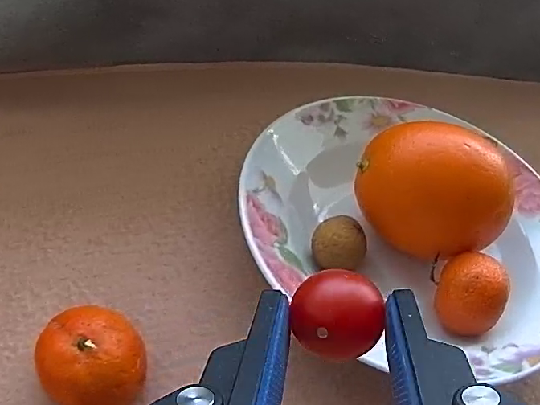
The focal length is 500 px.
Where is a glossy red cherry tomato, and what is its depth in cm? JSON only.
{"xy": [337, 315], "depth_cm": 11.5}
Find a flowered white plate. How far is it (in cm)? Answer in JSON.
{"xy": [267, 198], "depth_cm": 21.8}
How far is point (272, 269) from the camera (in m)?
0.182
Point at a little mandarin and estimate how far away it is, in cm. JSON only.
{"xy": [472, 292], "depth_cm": 19.4}
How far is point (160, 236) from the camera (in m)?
0.213
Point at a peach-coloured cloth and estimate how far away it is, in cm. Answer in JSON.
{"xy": [26, 158], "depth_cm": 21.9}
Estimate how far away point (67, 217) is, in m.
0.204
